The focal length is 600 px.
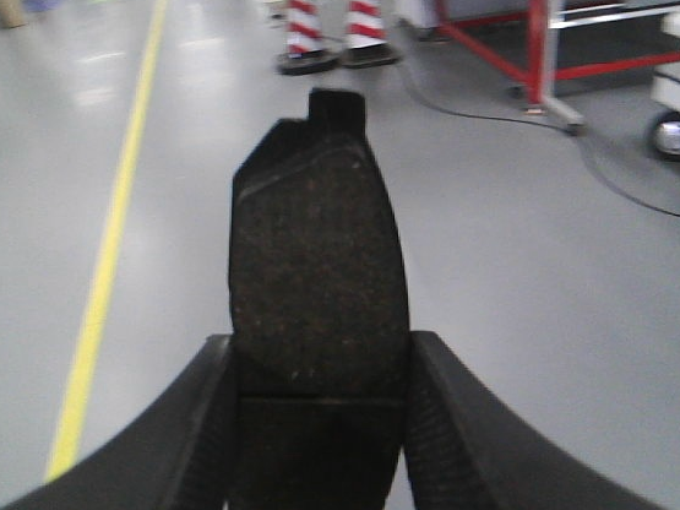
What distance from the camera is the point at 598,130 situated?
2.66 m

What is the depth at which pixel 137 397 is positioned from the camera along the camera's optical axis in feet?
5.08

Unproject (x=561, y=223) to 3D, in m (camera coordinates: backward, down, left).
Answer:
(-2.084, -0.108, -0.751)

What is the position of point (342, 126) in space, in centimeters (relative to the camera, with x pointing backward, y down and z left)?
(-11.5, -2.5, 0.0)

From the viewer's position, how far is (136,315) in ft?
6.02

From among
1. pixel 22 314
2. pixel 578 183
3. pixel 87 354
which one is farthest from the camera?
pixel 578 183

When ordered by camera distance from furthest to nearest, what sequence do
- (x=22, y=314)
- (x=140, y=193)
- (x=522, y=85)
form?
1. (x=522, y=85)
2. (x=140, y=193)
3. (x=22, y=314)

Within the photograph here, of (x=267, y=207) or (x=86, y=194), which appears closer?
(x=267, y=207)

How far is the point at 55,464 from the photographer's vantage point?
55.05 inches

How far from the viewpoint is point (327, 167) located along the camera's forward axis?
0.368 feet

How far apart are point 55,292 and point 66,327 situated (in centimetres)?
21.7

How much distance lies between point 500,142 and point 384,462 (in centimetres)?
268.6

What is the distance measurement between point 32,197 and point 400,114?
69.17 inches

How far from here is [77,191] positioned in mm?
2575

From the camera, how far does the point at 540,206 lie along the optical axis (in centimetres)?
219.2

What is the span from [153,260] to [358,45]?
225.7cm

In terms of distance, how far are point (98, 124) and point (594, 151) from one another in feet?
8.19

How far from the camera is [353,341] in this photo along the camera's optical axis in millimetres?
118

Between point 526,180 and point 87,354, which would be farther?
point 526,180

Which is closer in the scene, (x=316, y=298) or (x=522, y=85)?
(x=316, y=298)

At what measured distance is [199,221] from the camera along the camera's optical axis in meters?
2.28

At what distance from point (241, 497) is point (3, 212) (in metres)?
2.73

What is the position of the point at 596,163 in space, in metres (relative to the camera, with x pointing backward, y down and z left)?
(-2.414, -0.362, -1.006)
